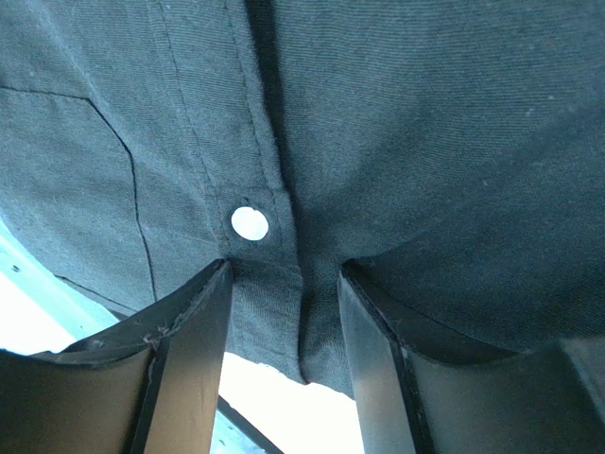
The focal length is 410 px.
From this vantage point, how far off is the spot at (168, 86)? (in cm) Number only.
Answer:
11.8
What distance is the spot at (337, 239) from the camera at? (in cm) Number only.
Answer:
13.2
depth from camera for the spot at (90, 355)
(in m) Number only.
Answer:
0.064
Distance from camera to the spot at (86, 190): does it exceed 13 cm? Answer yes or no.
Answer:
Yes.
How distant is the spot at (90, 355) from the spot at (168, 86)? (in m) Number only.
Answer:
0.082
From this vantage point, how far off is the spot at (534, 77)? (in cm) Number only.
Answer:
8.3
